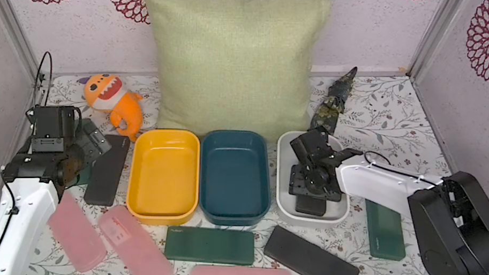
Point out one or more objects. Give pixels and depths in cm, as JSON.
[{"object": "dark green pencil case front", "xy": [227, 245], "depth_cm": 89.2}]
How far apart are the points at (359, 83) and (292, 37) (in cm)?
45.2
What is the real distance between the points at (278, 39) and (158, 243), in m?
0.532
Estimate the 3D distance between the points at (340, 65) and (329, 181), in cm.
65.9
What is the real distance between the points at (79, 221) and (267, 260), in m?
0.442
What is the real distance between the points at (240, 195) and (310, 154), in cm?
25.1
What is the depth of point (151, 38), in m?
0.963
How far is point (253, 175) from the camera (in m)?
1.011
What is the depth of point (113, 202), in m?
0.966
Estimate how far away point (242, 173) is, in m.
1.010
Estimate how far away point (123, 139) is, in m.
1.059
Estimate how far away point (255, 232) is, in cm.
91.7
